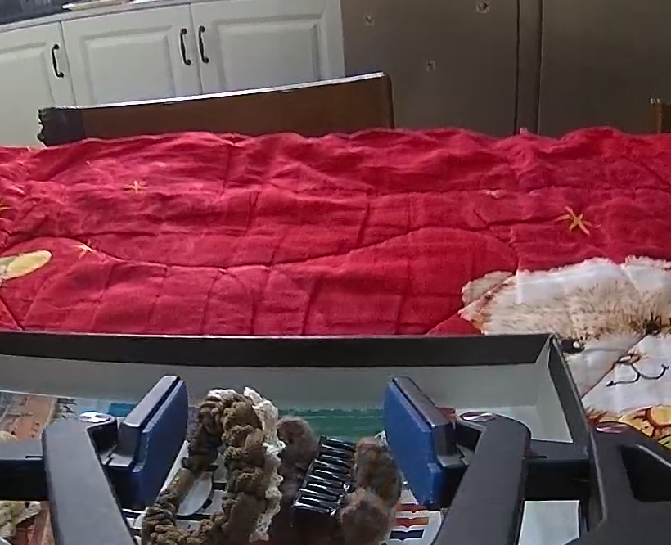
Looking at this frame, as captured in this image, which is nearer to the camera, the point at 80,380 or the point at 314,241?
the point at 80,380

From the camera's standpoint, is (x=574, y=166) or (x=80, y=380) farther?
(x=574, y=166)

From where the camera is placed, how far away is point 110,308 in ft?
1.141

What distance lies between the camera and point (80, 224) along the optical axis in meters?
0.444

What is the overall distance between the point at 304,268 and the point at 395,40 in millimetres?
1047

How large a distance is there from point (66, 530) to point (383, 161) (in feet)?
1.504

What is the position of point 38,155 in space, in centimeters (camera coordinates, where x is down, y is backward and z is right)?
(-11.6, -55.6, -29.8)

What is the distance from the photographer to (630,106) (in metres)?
1.267

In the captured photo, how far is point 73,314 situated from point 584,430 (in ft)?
0.952

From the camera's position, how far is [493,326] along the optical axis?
0.320 m

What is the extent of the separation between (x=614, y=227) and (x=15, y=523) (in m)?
0.390

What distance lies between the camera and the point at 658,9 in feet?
3.765

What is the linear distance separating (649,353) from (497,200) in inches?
7.34

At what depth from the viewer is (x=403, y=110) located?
1.349m

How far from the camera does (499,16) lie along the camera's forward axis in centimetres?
121.4

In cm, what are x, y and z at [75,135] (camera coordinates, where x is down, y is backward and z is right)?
(-17.4, -71.7, -33.1)

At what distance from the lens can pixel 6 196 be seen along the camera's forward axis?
481mm

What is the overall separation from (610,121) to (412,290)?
1168mm

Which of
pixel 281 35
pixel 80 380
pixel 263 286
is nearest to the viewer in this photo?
pixel 80 380

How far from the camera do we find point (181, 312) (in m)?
0.343

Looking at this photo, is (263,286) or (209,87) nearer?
(263,286)

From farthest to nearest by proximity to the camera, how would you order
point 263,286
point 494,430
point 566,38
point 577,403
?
point 566,38, point 263,286, point 577,403, point 494,430

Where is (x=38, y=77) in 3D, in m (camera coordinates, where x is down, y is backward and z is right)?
(-0.636, -1.755, -0.966)
